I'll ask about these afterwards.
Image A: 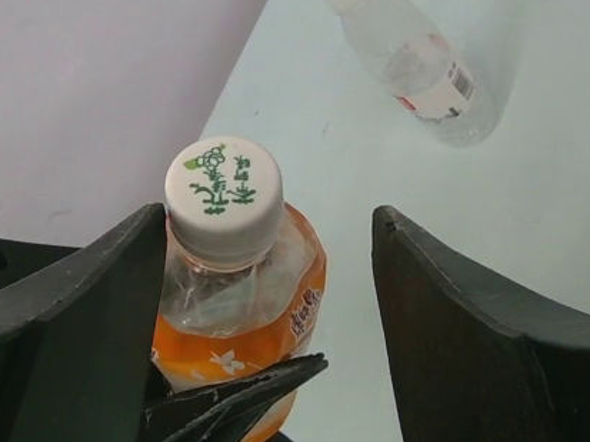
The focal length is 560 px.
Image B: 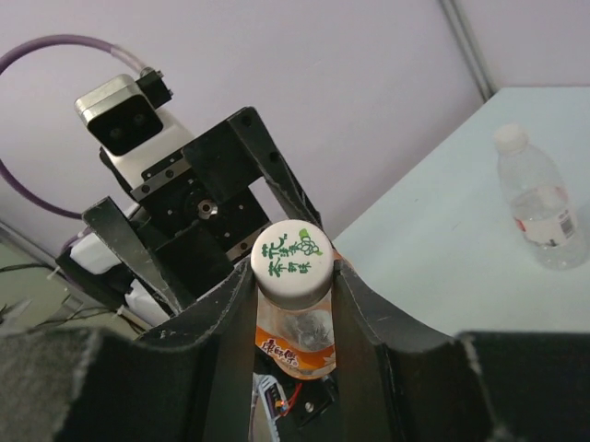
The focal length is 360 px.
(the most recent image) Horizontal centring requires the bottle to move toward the left.
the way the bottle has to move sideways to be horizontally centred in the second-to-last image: left.
